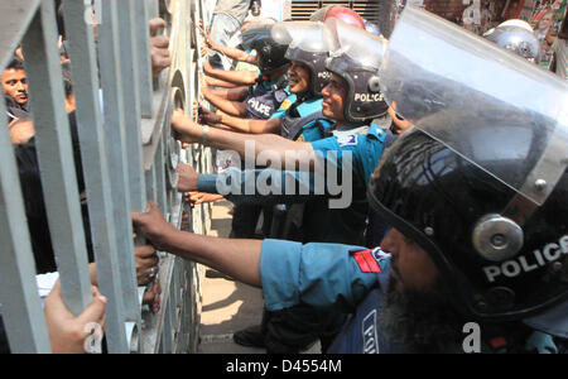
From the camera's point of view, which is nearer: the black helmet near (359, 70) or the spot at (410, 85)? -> Closer: the spot at (410, 85)
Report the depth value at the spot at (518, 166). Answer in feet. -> Estimated at 5.7 ft.
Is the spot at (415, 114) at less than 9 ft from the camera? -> Yes.
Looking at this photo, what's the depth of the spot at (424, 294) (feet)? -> The camera is 6.0 ft from the spot at (424, 294).
